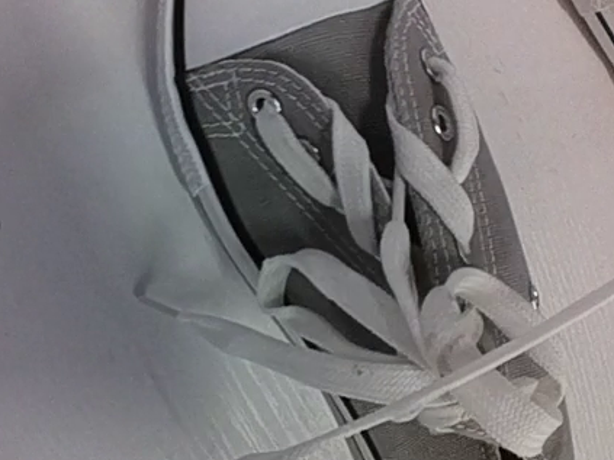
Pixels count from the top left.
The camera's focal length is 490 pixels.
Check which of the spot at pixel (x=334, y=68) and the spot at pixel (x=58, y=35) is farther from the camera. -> spot at pixel (x=58, y=35)
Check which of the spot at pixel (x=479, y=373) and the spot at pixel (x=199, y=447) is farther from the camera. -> spot at pixel (x=199, y=447)
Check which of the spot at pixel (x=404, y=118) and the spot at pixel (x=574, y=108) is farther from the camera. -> spot at pixel (x=574, y=108)
